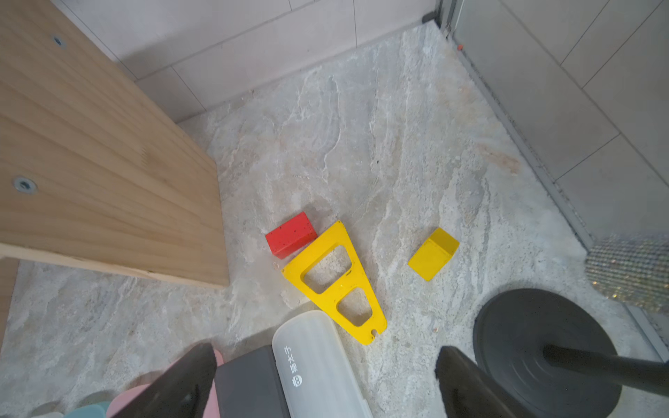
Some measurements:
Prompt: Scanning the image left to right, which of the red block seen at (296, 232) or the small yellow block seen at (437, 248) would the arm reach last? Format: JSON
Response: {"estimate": "the small yellow block"}

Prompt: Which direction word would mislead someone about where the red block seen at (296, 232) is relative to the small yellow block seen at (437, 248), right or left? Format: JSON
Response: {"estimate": "right"}

